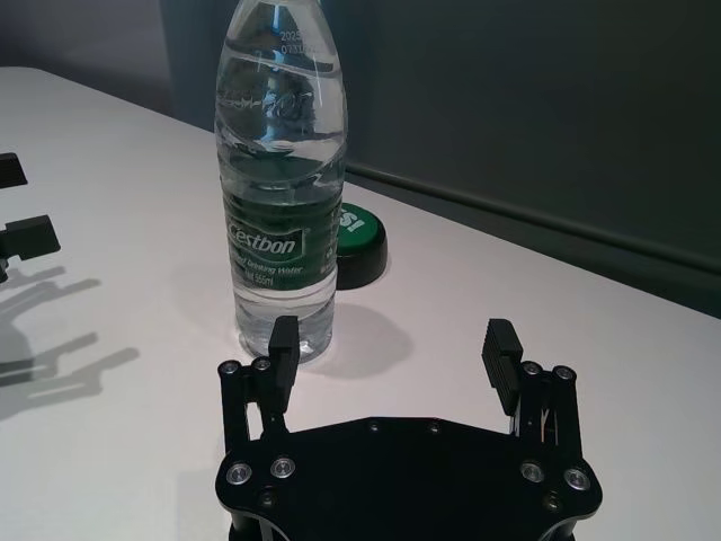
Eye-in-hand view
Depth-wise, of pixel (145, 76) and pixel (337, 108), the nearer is pixel (337, 108).
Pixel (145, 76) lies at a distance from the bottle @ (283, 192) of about 62.8 cm.
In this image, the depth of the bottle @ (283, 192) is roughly 21.5 cm.
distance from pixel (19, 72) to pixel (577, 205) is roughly 90.8 cm
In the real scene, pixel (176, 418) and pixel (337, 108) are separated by 20.3 cm, point to point.
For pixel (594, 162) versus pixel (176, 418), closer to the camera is pixel (176, 418).
